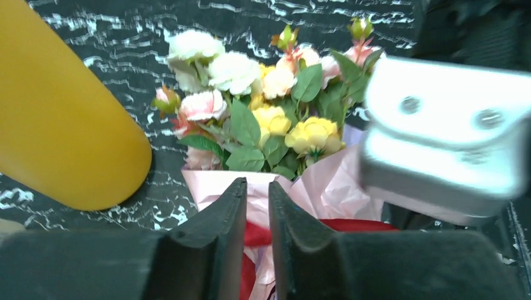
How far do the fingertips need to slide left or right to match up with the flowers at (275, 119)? 1.9 cm to the right or so.
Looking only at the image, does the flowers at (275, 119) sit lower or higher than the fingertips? The flowers at (275, 119) is higher in the image.
